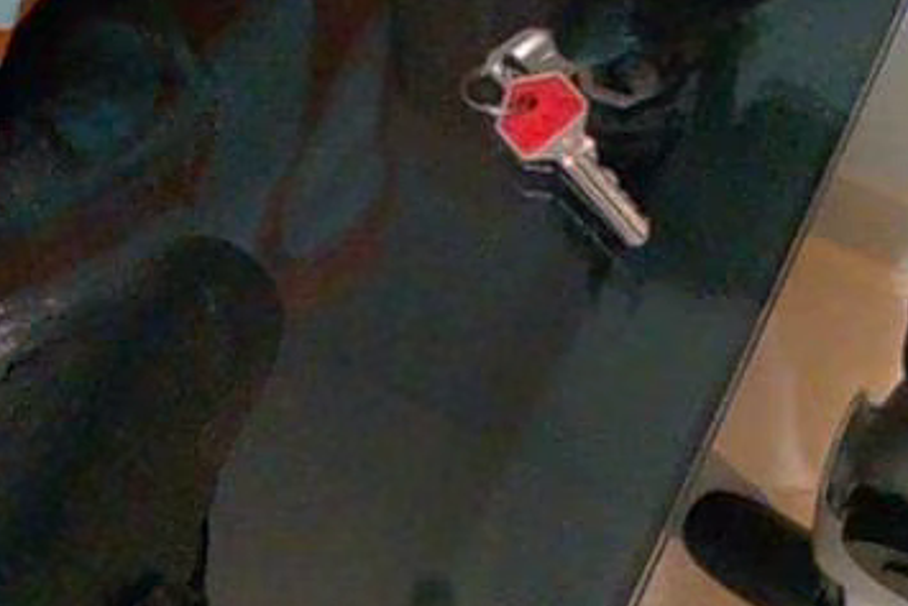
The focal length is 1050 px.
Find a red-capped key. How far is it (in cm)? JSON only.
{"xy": [540, 121], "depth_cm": 26.6}
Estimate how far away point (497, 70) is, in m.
0.28
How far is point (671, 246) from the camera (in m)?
0.26
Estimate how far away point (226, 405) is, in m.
0.09
